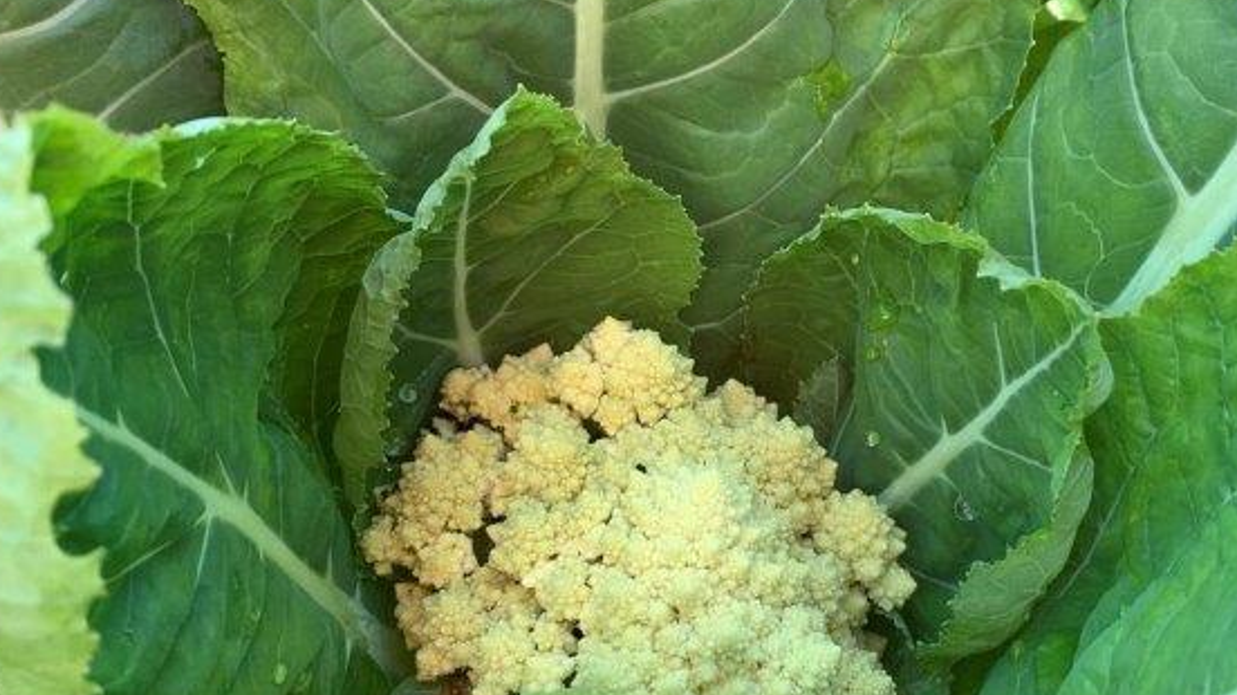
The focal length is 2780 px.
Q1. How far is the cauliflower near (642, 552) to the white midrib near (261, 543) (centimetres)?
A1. 9.4

